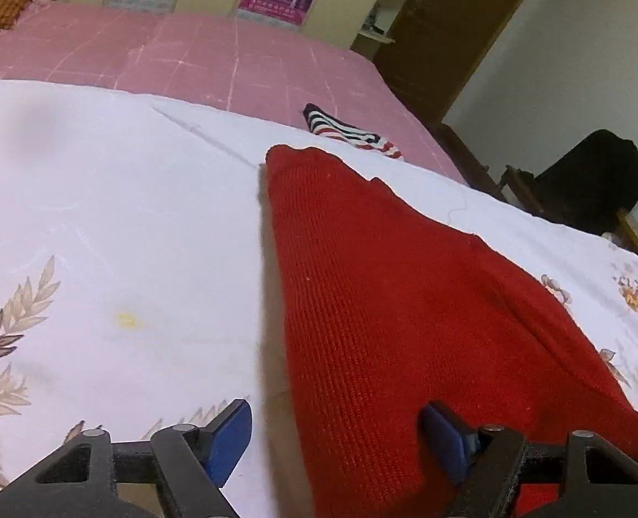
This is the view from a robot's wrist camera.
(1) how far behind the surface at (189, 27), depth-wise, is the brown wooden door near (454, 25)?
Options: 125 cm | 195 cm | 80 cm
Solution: 125 cm
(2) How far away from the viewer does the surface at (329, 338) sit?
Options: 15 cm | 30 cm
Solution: 15 cm
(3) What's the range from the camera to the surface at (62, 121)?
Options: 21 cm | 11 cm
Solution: 21 cm
